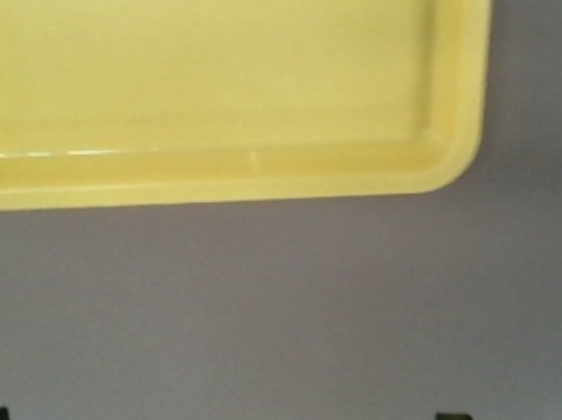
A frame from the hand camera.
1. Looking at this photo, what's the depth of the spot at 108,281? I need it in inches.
19.5 in
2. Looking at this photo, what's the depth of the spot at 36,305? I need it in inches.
19.8 in
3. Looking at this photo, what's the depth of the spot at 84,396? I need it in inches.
21.1 in
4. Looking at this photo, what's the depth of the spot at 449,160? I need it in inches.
17.3 in
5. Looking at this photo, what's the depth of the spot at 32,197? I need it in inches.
17.2 in
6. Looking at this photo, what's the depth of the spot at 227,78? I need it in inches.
17.2 in
